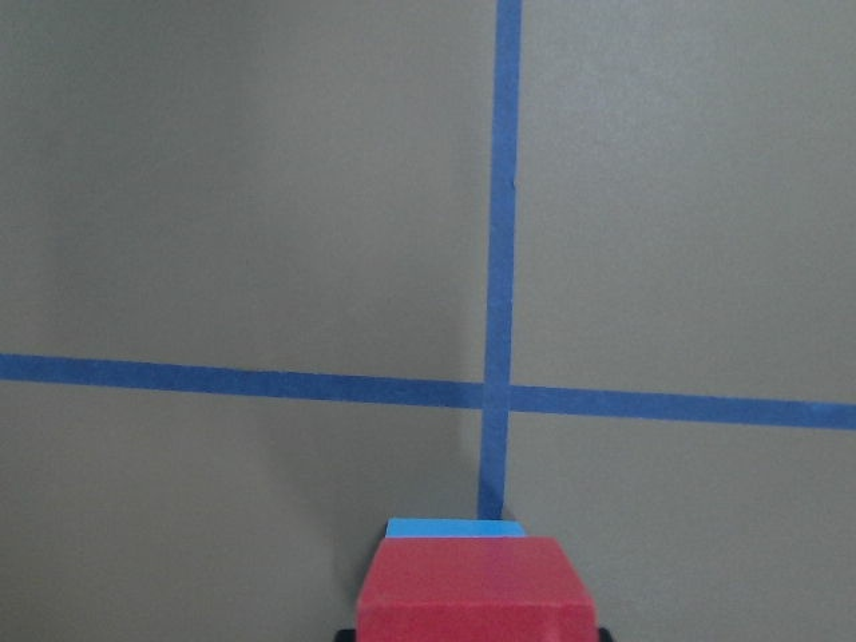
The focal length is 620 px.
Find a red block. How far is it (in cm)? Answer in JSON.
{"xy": [438, 589], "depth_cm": 15.0}
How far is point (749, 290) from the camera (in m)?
0.243
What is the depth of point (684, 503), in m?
0.239
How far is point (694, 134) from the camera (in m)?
0.246
